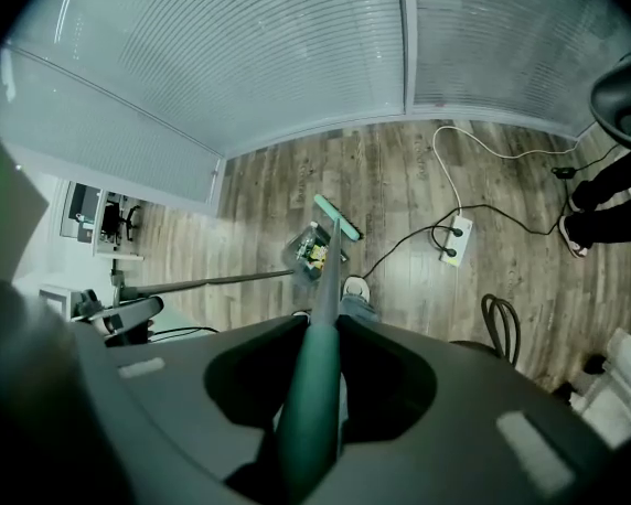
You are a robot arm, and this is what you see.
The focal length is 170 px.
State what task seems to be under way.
Sweeping trash into a dustpan
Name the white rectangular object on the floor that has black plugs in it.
It is a power strip.
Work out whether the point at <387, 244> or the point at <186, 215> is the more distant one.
point at <186, 215>
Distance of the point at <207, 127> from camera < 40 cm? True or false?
False
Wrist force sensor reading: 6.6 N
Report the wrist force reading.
6.6 N
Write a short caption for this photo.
A gripper holds a green-handled broom over a wood-look floor beside frosted partition walls.
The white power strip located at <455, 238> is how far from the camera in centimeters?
52.7
